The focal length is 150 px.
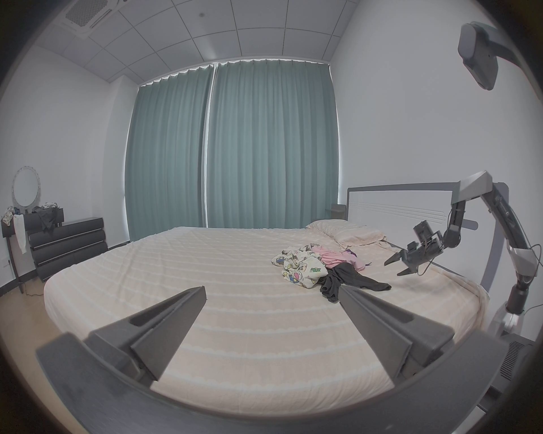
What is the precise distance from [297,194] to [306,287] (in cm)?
148.6

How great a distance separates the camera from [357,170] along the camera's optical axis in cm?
138.8

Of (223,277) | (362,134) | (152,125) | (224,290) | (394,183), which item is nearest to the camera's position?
(224,290)

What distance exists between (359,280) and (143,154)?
9.608 feet

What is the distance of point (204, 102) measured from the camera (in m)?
1.660

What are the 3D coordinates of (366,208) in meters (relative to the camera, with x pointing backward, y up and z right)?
(-1.210, 0.082, 0.884)

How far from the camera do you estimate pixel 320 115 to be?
172.7cm

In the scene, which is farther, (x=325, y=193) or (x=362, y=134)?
(x=325, y=193)

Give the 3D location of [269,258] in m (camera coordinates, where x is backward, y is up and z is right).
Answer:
(-0.810, -0.236, -0.010)

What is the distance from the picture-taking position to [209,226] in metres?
1.926

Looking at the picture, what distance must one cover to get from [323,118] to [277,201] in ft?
4.388

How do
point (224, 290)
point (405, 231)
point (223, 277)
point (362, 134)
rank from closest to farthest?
point (224, 290)
point (223, 277)
point (405, 231)
point (362, 134)

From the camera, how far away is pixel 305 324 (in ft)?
1.153

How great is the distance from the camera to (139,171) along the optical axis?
177.6cm

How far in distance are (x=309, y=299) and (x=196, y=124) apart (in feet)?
7.668

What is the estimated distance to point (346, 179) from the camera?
1.652 metres

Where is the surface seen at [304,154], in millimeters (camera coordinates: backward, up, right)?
(-1817, 823, 436)

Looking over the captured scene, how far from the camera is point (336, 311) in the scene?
1.288 feet

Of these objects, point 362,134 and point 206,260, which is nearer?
point 206,260

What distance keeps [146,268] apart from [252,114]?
202.8 cm

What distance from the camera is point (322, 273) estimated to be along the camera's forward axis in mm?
520

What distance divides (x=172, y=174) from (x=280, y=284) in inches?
82.90

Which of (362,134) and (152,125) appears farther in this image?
(152,125)
